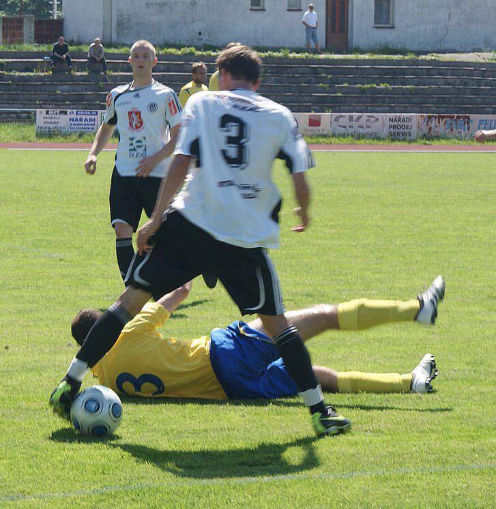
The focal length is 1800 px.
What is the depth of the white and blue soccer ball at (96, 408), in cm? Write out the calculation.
Edges: (70, 411), (123, 411)
True size ≈ 26.6 cm
Apparent size = 123 − 70 = 53 px
Distance = focal length × true size ÷ apparent size = 1800 × 26.6 ÷ 53 = 903.4 cm
